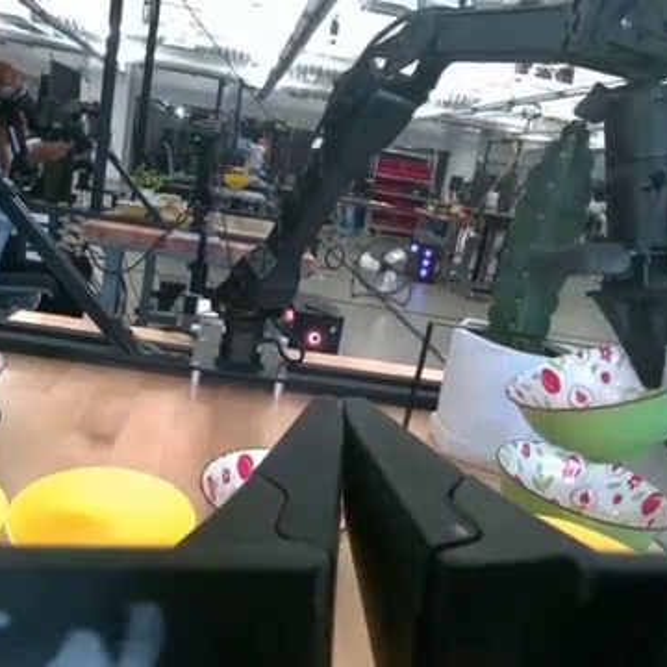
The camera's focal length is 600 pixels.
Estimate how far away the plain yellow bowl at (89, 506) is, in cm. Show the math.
Real size ≈ 12.4 cm
Edge pixels: (12, 506), (191, 506)
Apparent size = 191 − 12 = 179 px
Depth = focal length × real size / apparent size = 600 × 12.4 / 179 = 41.6 cm
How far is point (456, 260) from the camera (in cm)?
480.3
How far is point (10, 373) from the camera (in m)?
0.765
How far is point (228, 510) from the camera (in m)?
0.064
